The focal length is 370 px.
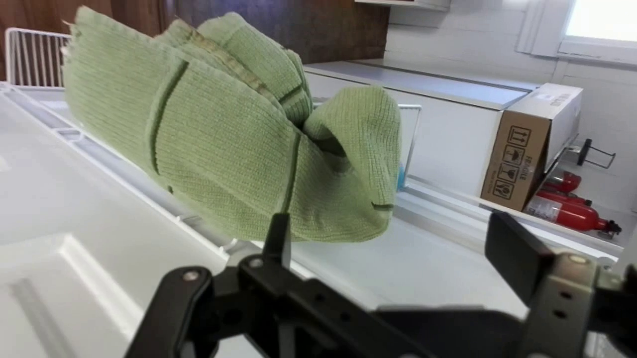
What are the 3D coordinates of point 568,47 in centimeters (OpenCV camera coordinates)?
(87.7, -47.5, 129.6)

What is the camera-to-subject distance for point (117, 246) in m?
0.299

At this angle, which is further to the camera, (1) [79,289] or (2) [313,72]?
(2) [313,72]

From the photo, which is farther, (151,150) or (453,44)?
(453,44)

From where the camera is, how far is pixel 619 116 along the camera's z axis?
4.131 feet

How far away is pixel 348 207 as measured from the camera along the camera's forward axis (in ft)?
0.792

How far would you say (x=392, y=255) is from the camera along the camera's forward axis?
349mm

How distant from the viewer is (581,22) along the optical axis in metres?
1.268

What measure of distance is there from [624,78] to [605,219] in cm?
47.9

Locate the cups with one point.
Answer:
(400, 178)

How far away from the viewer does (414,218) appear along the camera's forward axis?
1.402ft

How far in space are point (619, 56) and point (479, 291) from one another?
1.350 metres

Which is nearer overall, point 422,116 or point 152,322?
point 152,322

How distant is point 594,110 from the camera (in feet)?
4.263

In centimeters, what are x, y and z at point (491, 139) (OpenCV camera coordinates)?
(45.4, -11.2, 97.5)

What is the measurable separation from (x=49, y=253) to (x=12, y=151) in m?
0.268

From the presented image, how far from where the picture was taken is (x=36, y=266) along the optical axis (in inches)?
10.55

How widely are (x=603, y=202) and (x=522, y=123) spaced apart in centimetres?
72.9
